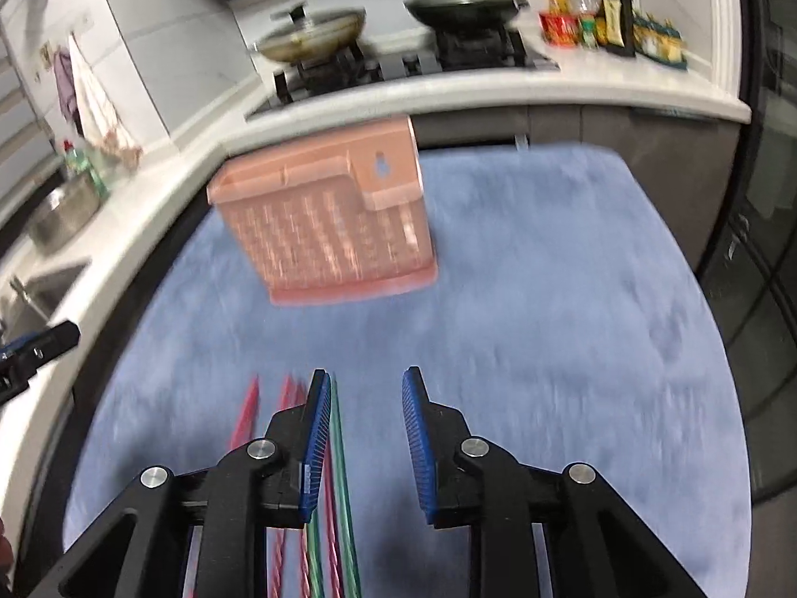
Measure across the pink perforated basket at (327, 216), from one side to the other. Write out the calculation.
Real size ≈ 16.8 cm
Opposite edges: (305, 137), (337, 302)
Size in pixels = √((337 − 305)² + (302 − 137)²) = 168 px
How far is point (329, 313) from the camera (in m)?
0.360
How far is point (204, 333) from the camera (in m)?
0.391
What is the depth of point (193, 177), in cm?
64.6
